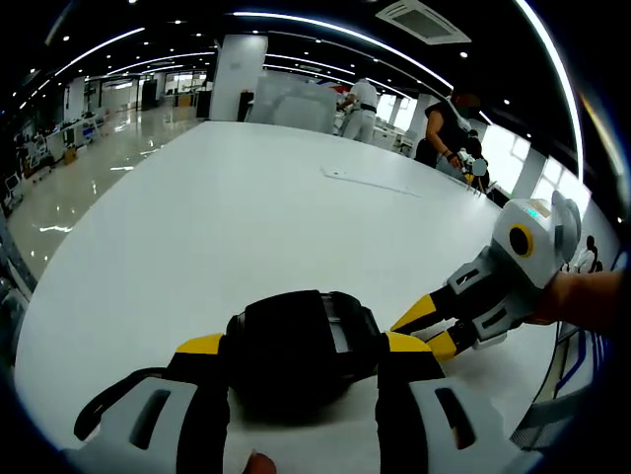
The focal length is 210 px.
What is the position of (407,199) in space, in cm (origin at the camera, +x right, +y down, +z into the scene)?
(24.1, -10.0, 48.1)

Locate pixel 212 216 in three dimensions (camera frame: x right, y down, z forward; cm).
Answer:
(-13.2, -3.1, 25.5)

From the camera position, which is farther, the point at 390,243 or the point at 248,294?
the point at 390,243

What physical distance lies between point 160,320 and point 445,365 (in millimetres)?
274

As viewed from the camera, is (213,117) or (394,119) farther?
(394,119)

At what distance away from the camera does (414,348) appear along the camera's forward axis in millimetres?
83

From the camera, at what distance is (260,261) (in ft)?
0.713

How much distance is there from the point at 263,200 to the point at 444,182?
98.9 centimetres

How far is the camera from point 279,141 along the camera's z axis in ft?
2.081

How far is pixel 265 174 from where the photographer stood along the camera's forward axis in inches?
15.57

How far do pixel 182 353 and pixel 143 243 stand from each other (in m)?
0.180

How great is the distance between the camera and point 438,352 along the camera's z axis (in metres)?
0.130

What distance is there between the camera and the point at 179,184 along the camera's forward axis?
0.990 feet

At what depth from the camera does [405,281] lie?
0.800 ft

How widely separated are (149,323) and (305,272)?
0.540 feet

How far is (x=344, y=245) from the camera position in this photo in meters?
0.273

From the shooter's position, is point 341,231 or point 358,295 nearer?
point 358,295

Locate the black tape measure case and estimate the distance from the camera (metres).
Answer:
(297,356), 0.075 metres
